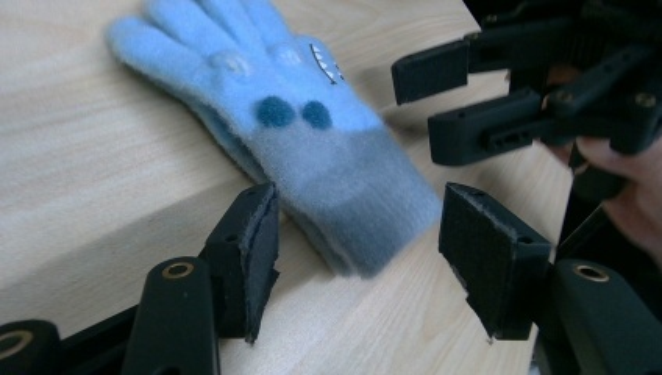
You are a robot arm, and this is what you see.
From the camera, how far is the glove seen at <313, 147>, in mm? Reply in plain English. About 121 millimeters from the camera.
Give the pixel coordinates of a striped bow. There isn't a striped bow in this view.
